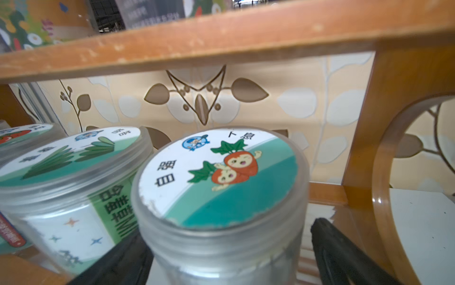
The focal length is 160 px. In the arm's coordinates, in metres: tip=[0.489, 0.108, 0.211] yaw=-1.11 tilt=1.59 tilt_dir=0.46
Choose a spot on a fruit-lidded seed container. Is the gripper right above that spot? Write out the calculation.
Fruit-lidded seed container: pixel (248, 168)
Where the gripper would land: (232, 230)
Error right in the image: about 0.013 m
Error up in the image: about -0.002 m
Image right, in the arm's axes = (cos(yaw), sin(yaw)) = (cos(-1.11), sin(-1.11)) = (0.445, -0.896)
Image up, in the arm's axes = (-sin(yaw), cos(yaw)) = (0.896, 0.445)
Move = error right * image right + error up * image up = 0.013 * (0.445, -0.896) + (-0.002) * (0.896, 0.445) = (0.004, -0.013) m
New position = tip + move = (0.489, 0.108) + (0.004, -0.013) = (0.493, 0.095) m
Length of the move = sqrt(0.004^2 + (-0.013)^2) = 0.014 m
Lined up (within 0.02 m)? 0.014 < 0.02, so yes
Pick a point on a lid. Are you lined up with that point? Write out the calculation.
Lid: pixel (90, 158)
Where the gripper would land: (232, 230)
Error right in the image: about -0.079 m
Error up in the image: about 0.016 m
Image right, in the arm's axes = (cos(yaw), sin(yaw)) = (cos(-1.11), sin(-1.11)) = (0.445, -0.896)
Image up, in the arm's axes = (-sin(yaw), cos(yaw)) = (0.896, 0.445)
Move = error right * image right + error up * image up = -0.079 * (0.445, -0.896) + 0.016 * (0.896, 0.445) = (-0.021, 0.078) m
New position = tip + move = (0.489, 0.108) + (-0.021, 0.078) = (0.468, 0.186) m
Length of the move = sqrt((-0.021)^2 + 0.078^2) = 0.081 m
Lined up (within 0.02 m)? 0.081 >= 0.02, so no
